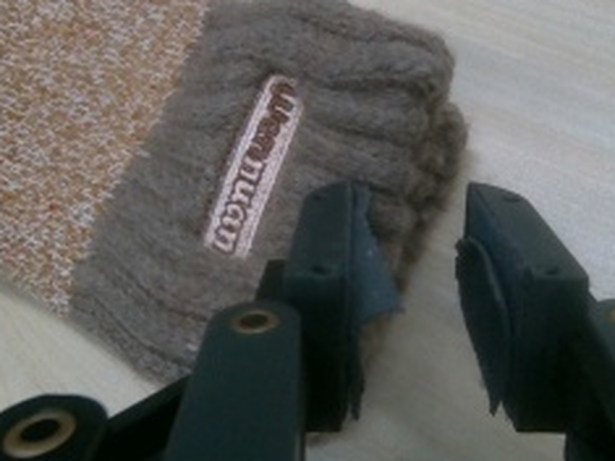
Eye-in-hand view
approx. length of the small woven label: 37 mm
